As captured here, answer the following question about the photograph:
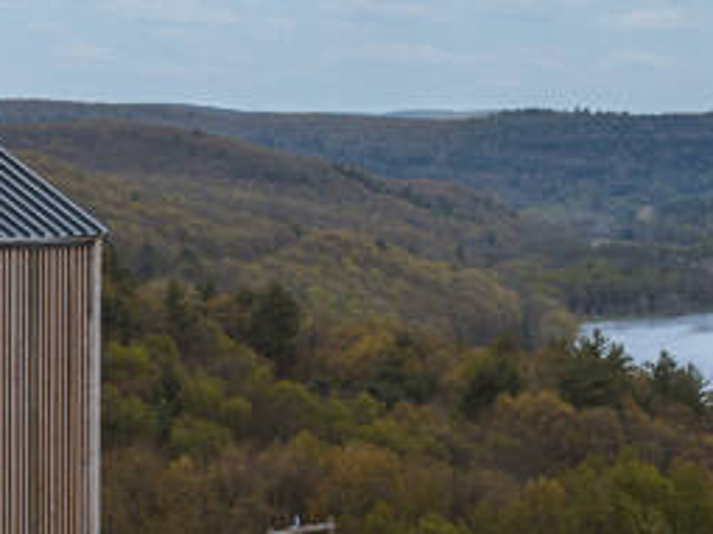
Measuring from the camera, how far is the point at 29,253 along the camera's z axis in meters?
29.1

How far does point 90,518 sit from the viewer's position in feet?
99.5

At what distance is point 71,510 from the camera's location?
97.5 ft

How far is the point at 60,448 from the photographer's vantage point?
1163 inches

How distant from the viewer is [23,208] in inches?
1174
